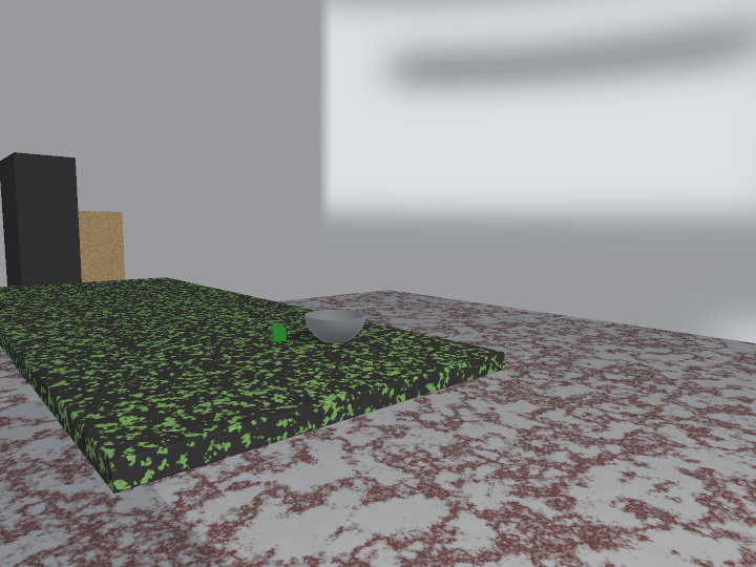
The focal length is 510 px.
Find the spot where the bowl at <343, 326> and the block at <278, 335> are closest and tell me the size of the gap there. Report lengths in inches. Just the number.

1.5

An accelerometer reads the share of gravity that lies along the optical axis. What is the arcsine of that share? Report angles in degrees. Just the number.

6

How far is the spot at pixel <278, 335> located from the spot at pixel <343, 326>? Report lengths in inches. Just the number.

4.8

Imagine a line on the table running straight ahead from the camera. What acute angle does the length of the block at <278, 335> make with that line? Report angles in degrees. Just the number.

16

